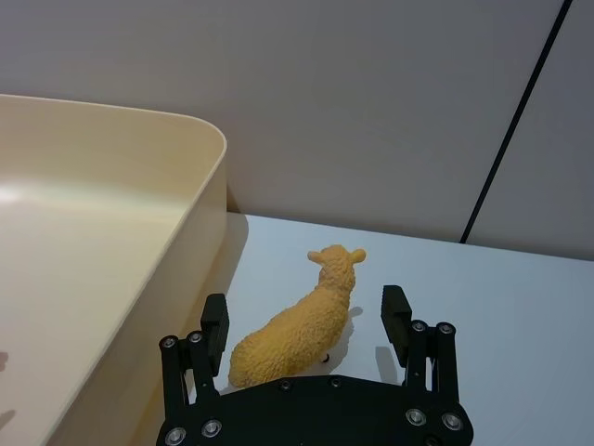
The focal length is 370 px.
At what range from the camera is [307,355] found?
166mm

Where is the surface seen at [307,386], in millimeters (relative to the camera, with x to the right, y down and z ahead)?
(3, 50, 111)

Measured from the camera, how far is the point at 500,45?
0.712 feet

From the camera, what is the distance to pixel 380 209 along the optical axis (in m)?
0.299

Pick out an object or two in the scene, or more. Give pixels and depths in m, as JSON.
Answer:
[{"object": "sheep", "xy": [299, 327], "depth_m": 0.167}, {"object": "box", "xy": [140, 308], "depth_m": 0.155}]

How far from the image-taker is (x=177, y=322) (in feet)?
0.622

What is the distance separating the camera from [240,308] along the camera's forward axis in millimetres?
233

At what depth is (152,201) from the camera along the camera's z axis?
0.966 feet

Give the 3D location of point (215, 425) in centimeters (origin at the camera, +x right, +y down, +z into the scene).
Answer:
(-2.3, 5.6, 10.0)

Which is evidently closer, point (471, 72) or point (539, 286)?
point (471, 72)

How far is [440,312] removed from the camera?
24.4cm

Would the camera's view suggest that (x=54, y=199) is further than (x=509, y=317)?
Yes

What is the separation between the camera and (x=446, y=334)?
0.146 m

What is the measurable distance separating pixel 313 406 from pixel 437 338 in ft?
0.217

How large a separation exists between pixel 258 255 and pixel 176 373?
13.6 cm

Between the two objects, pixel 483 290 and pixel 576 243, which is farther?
pixel 576 243

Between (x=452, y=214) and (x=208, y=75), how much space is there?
21.2 cm

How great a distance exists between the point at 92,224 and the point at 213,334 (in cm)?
18.2
